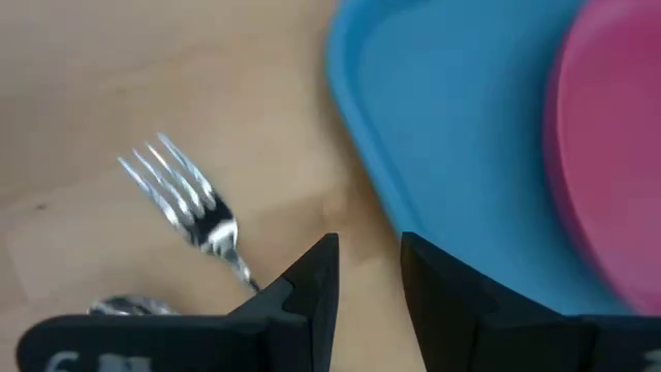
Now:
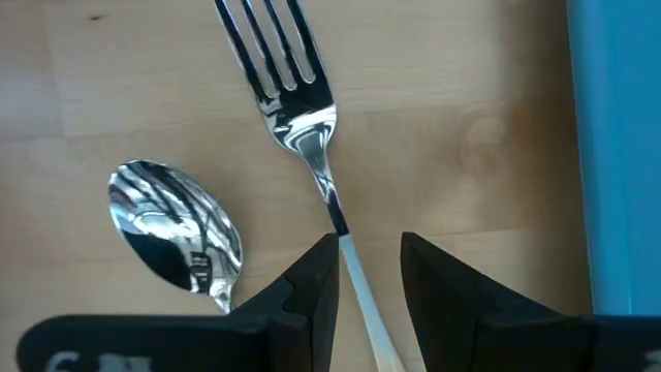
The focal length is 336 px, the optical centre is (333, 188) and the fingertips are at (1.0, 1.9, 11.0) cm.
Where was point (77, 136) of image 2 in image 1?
[39, 298]
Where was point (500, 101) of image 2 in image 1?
[338, 184]
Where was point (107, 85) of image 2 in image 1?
[60, 250]
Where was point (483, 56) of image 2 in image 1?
[317, 161]
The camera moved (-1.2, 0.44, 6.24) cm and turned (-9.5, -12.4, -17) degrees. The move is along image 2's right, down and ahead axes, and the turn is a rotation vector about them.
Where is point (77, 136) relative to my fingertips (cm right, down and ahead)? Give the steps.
Same point in image 1: (39, 298)
Lens distortion: small
Without the rotation = (39, 298) rotated by (9.5, 12.4, 17) degrees = (144, 163)
Shift in x = 144 - 77 = 67 px
Pixels from centre = 144 - 333 = -189 px
Depth = (focal length · move right - pixels from centre · move ahead) / shift = (336 · (-1.2) - (-189) · 6.24) / 67 = (-403.2 - (-1179.36)) / 67 = 776.16 / 67 = 11.6 cm
Right of the camera ≈ -9.0 cm
Down from the camera ≈ -1.8 cm
Offset = (right, down, depth) - fingertips = (-9.0, -1.8, 11.6) - (1.0, 1.9, 11.0) = (-10.0, -3.7, 0.6) cm
Between the fingers? no
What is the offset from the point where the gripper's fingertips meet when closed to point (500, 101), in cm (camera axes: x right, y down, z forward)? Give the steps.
Same point in image 1: (338, 184)
Lens distortion: small
Without the rotation = (338, 184) rotated by (9.5, 12.4, 17) degrees = (421, 140)
Shift in x = 421 - 500 = -79 px
Pixels from centre = 421 - 333 = 88 px
Depth = (focal length · move right - pixels from centre · move ahead) / shift = (336 · (-1.2) - 88 · 6.24) / (-79) = (-403.2 - 549.12) / (-79) = -952.32 / (-79) = 12.1 cm
Right of the camera = (x - centre x) · depth / focal length = (500 - 333) · 12.1 / 336 = 6.0 cm
Down from the camera = (y - centre y) · depth / focal length = (101 - 188) · 12.1 / 336 = -3.1 cm
Offset = (right, down, depth) - fingertips = (6.0, -3.1, 12.1) - (1.0, 1.9, 11.0) = (5.0, -5.0, 1.1) cm
Between the fingers? no
